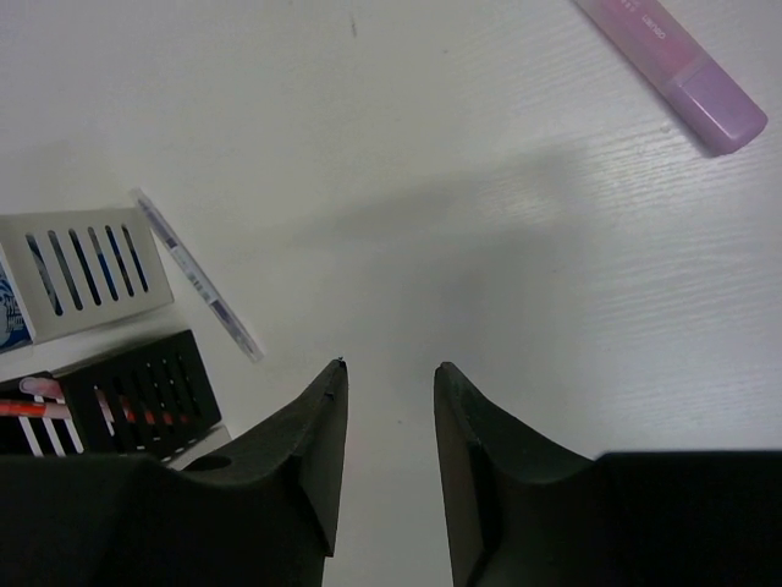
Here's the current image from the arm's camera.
### With the gripper at the image centre, which of its sides is less likely to bump the white slotted cup, left or right? Answer in JSON.
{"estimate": "right"}

### Would it be wrong to say the white slotted cup is in the right half of the picture? Answer in JSON.
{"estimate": "yes"}

